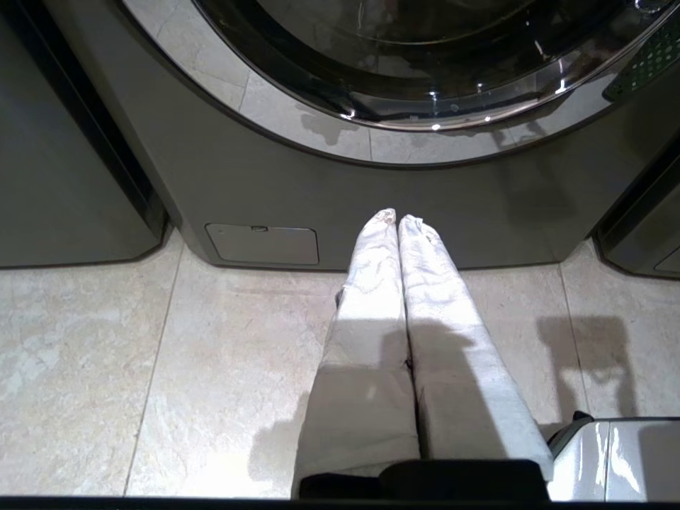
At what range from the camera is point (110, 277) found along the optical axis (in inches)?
31.95

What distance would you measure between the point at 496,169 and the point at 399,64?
19.2 cm

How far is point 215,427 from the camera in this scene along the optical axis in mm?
693

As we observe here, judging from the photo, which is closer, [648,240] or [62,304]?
[648,240]

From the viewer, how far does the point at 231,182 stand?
58.7cm

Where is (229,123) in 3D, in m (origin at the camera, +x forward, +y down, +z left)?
(0.498, -0.139, 0.116)

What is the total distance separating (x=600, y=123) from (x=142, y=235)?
0.674 meters

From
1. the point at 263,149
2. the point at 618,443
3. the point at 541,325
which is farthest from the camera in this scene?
the point at 541,325

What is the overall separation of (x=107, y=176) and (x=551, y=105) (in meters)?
0.564

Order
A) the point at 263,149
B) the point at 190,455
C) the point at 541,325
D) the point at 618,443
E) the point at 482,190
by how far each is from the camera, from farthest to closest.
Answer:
the point at 541,325 → the point at 190,455 → the point at 482,190 → the point at 263,149 → the point at 618,443

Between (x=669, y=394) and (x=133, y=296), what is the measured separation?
87.6 centimetres

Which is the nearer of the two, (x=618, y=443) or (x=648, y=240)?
(x=618, y=443)

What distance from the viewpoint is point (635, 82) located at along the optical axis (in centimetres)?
44.4

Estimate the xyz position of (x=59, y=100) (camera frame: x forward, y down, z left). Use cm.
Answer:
(52.9, -17.2, 31.2)

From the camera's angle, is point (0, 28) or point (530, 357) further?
point (530, 357)

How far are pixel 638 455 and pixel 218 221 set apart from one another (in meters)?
0.570

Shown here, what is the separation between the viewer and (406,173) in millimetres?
558

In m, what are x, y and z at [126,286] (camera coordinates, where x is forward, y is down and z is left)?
(0.804, 0.054, 0.363)

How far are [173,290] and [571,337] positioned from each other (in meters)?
0.668

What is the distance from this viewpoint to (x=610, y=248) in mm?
762

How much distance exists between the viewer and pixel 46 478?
0.670m

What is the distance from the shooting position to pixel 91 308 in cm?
78.6

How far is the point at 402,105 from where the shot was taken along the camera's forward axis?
0.469 meters
